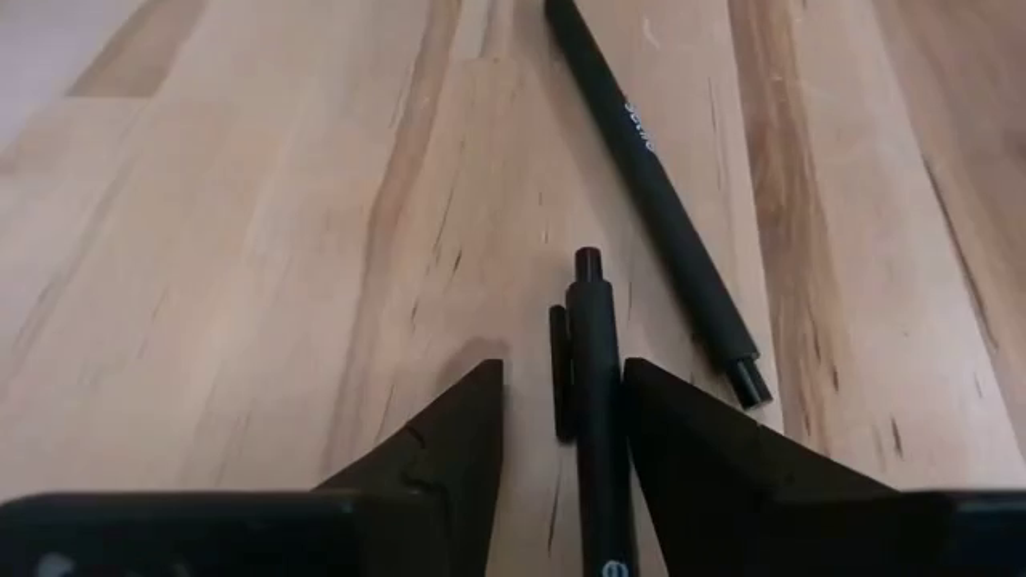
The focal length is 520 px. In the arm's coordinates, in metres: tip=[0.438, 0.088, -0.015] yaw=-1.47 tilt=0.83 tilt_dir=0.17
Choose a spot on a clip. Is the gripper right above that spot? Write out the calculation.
Clip: pixel (563, 377)
Where the gripper would land: (571, 378)
Error right in the picture ≈ -0.001 m
Error up in the picture ≈ -0.003 m
Picture right, in the arm's axes = (cos(yaw), sin(yaw)) = (cos(-1.47), sin(-1.47)) = (0.101, -0.995)
Picture up, in the arm's axes = (-sin(yaw), cos(yaw)) = (0.995, 0.101)
Move = error right × picture right + error up × picture up = -0.001 × (0.101, -0.995) + (-0.003) × (0.995, 0.101) = (-0.003, 0.001) m
New position = tip + move = (0.438, 0.088) + (-0.003, 0.001) = (0.435, 0.089) m
Length of the move = √((-0.003)² + 0.001²) = 0.003 m
Lined up (within 0.02 m)? 0.003 < 0.02, so yes
